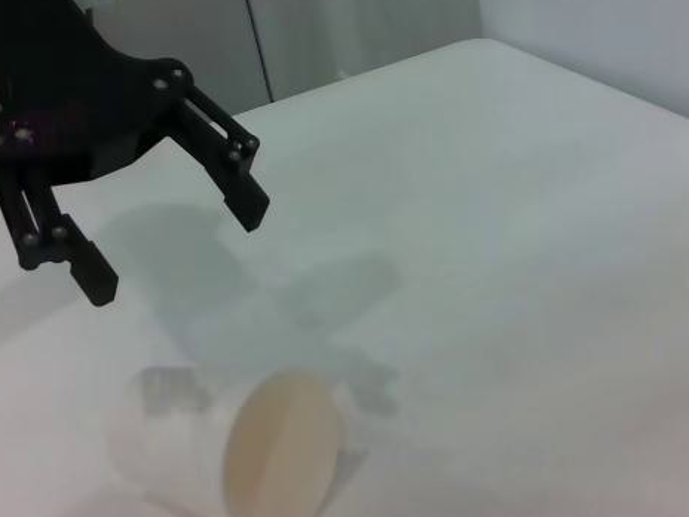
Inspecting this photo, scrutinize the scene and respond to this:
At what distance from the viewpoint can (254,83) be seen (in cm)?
154.2

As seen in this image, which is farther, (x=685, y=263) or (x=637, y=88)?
(x=637, y=88)

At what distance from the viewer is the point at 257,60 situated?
1.525 metres

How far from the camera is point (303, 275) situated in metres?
0.545

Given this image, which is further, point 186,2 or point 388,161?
point 186,2

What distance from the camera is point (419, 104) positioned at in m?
0.734

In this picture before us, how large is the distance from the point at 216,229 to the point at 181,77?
260 mm

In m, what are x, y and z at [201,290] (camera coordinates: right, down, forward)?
(-0.088, 0.020, 0.550)

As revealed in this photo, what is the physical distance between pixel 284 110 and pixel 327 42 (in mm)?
667

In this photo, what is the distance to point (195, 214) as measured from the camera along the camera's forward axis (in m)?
0.634

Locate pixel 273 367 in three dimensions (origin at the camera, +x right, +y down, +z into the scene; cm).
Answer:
(-3.7, 5.8, 47.7)

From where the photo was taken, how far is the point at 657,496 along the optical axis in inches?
14.39

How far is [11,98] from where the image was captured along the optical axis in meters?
0.331

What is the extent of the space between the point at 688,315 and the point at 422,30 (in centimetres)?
79.7

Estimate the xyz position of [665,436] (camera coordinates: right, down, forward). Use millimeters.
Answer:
(139, 77, 393)

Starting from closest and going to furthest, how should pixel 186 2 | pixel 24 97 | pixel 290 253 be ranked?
pixel 24 97, pixel 290 253, pixel 186 2

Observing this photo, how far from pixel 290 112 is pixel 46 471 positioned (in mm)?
412

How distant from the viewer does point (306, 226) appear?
0.595 metres

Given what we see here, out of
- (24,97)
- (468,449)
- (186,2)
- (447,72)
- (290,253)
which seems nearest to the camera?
(24,97)

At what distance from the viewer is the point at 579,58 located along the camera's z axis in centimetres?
73.2

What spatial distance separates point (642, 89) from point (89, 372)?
44.9 cm

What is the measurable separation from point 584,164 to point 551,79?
0.155 metres

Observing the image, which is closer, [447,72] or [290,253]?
[290,253]
